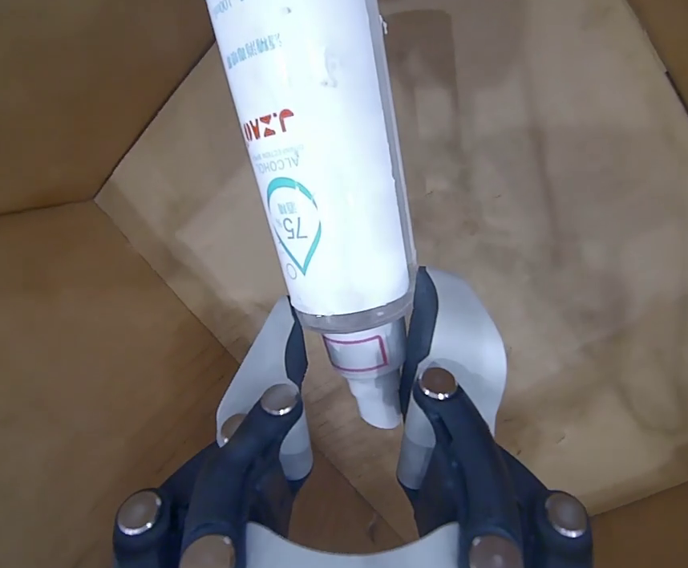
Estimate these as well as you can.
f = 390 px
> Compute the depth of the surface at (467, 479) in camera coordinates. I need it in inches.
3
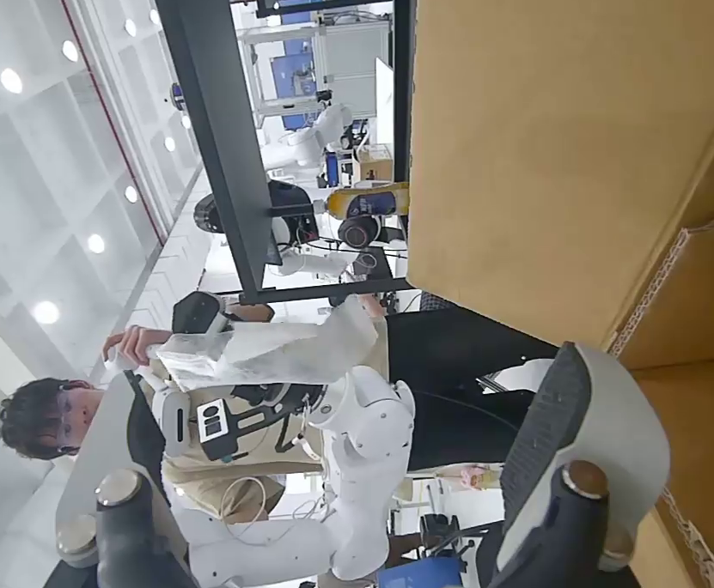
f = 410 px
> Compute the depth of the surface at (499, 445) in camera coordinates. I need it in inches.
30
